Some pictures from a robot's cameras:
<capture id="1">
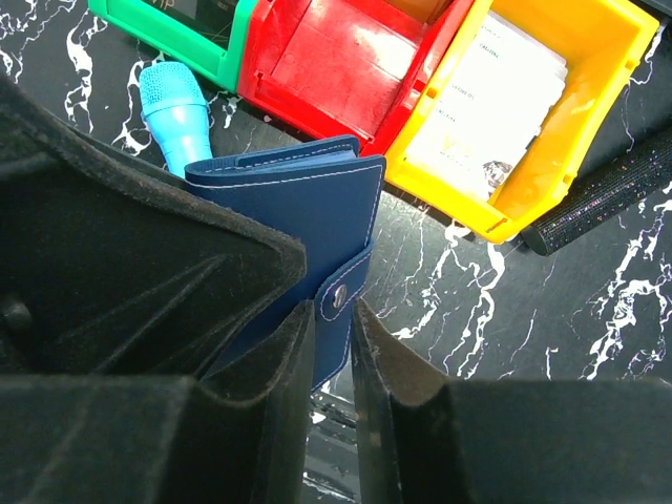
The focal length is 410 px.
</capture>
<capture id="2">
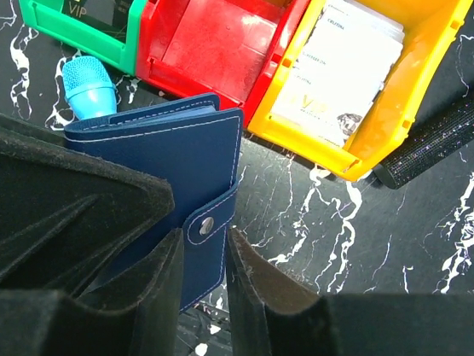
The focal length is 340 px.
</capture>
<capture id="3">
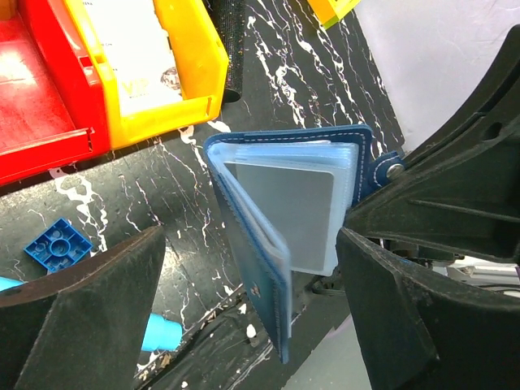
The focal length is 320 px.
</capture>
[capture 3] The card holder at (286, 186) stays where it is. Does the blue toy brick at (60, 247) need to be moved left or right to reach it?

Right

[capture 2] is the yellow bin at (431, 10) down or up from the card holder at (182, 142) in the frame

Up

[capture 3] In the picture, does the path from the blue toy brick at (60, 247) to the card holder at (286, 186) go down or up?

Up

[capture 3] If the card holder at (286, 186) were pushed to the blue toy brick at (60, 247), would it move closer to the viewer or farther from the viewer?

Farther

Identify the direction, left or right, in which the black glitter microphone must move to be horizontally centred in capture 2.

Left

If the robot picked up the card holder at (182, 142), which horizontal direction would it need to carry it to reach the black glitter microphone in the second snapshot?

Right

